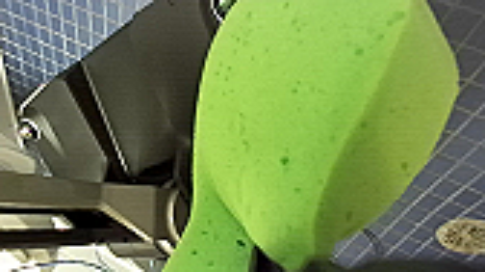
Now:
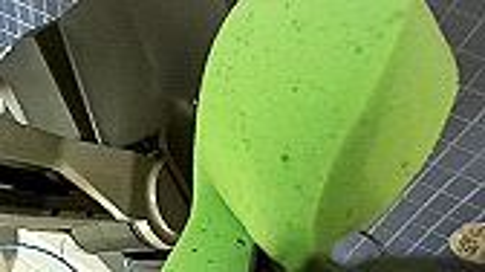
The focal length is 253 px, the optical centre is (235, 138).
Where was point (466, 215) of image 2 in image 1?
[449, 212]
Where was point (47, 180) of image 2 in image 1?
[92, 213]
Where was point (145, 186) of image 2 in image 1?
[165, 212]
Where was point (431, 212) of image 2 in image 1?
[419, 209]
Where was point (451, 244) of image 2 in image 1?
[438, 236]
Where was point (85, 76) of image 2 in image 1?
[107, 107]
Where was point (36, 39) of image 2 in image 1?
[65, 80]
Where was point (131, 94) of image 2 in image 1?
[147, 125]
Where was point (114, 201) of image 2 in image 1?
[141, 227]
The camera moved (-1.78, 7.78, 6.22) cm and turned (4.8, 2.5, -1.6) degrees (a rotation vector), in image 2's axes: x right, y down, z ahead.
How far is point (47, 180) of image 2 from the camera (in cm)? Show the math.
Match in image 1: (92, 213)
Lens distortion: small
Without the rotation = (92, 213) rotated by (-4.8, -2.5, 1.6) degrees = (70, 235)
Parallax in y = 235 - 180 = 55 px
Pixels from centre = 235 - 138 = 97 px
Depth = (focal length * move down - pixels from centre * move ahead) / parallax = (253 * 7.78 - 97 * 6.22) / 55 = (1968.34 - 603.34) / 55 = 1365 / 55 = 24.8 cm
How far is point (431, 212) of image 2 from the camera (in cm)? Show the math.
Match in image 1: (419, 209)
Lens distortion: small
Without the rotation = (419, 209) rotated by (-4.8, -2.5, 1.6) degrees = (405, 235)
Parallax in x = 405 - 431 = -26 px
Pixels from centre = 405 - 235 = 170 px
Depth = (focal length * move right - pixels from centre * move ahead) / parallax = (253 * (-1.78) - 170 * 6.22) / (-26) = (-450.34 - 1057.4) / (-26) = -1507.74 / (-26) = 58.0 cm
